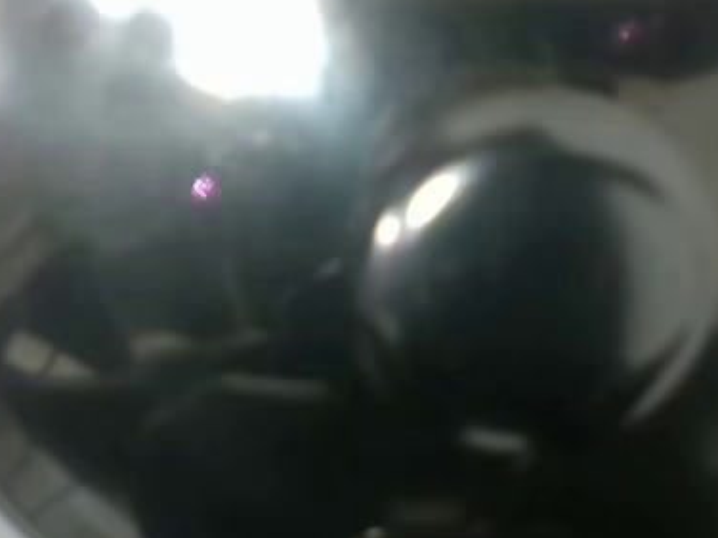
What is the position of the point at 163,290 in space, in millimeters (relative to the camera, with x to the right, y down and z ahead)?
(-28, 3, 165)

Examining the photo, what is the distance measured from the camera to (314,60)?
163 millimetres

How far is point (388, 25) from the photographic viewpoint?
0.163m

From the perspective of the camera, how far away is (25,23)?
16.4 centimetres

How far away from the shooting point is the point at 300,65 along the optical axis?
0.535 ft

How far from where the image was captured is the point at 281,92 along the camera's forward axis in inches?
6.43

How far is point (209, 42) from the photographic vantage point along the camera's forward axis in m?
0.163

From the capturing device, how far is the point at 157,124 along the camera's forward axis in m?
0.164

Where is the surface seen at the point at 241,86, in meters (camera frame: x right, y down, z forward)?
(-0.017, -0.026, 0.163)

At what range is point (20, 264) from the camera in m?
0.167

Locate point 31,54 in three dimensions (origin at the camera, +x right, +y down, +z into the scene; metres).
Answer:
(-0.046, -0.030, 0.164)

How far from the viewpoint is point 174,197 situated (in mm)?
164
